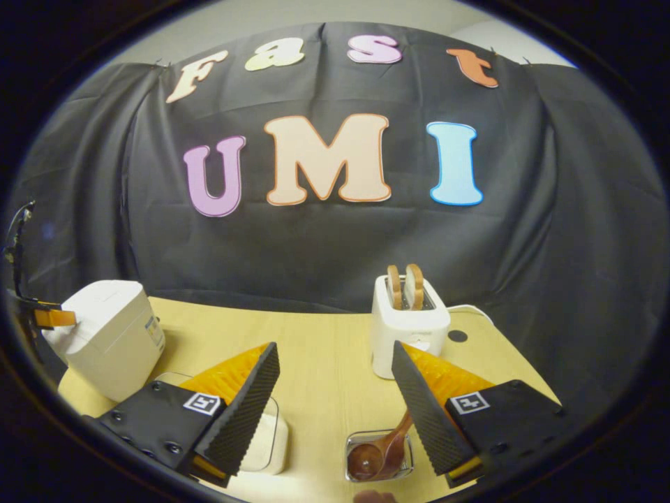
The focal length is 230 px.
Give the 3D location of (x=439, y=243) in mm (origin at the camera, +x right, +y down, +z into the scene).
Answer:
(314, -29, 627)

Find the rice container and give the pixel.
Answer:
(266, 436)

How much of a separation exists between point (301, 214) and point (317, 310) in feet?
1.199

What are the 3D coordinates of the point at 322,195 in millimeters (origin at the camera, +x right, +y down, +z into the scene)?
(-36, -185, 643)

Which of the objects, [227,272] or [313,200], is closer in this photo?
[313,200]

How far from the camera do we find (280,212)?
66.6 centimetres

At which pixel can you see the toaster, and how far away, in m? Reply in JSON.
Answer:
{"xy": [408, 324], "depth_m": 0.330}

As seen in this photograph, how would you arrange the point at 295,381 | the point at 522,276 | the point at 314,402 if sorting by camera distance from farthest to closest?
1. the point at 522,276
2. the point at 295,381
3. the point at 314,402

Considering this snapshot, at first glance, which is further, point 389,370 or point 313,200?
point 313,200

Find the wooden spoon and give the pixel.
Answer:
(381, 450)

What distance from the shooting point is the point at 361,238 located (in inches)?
26.29

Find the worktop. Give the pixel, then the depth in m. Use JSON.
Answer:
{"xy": [325, 356], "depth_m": 0.448}

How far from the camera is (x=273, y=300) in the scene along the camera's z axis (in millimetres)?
755

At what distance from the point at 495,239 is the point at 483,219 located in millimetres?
87

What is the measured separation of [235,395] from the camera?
0.240ft

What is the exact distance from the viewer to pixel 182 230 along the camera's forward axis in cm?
68.5

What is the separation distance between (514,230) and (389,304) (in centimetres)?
55.9

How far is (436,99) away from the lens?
526 millimetres

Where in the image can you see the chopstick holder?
(353, 447)

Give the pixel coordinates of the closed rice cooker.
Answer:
(105, 335)

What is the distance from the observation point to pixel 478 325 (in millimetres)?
512

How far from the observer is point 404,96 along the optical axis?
0.537 meters

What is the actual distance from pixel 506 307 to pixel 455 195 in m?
0.503
